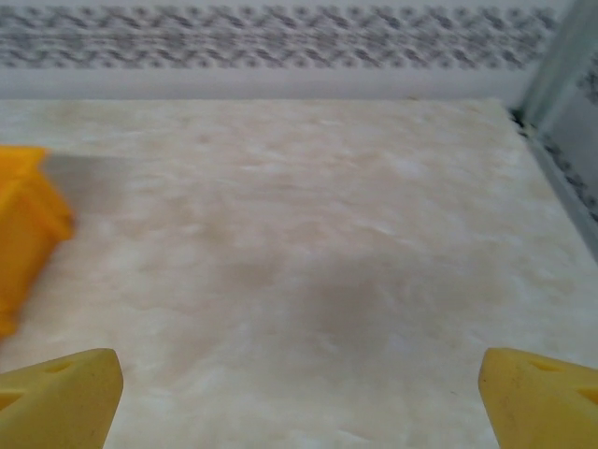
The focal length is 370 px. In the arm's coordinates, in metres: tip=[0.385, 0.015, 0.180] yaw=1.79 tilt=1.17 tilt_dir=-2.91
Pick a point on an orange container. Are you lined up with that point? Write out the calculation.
Orange container: pixel (35, 217)
Going straight down, the gripper lands: below the picture
Offset right in the picture ~ -0.212 m
Offset up in the picture ~ 0.164 m
Picture right, in the arm's axes = (cos(yaw), sin(yaw)) = (cos(1.79), sin(1.79)) = (-0.217, 0.976)
Picture up, in the arm's axes = (-sin(yaw), cos(yaw)) = (-0.976, -0.217)
Move = offset right * picture right + offset up * picture up = -0.212 * (-0.217, 0.976) + 0.164 * (-0.976, -0.217) = (-0.114, -0.242) m
Goal = tip + move = (0.385, 0.015) + (-0.114, -0.242) = (0.271, -0.227) m
Length of the move = sqrt((-0.114)**2 + (-0.242)**2) = 0.268 m
Lined up (within 0.02 m)? 0.268 >= 0.02, so no
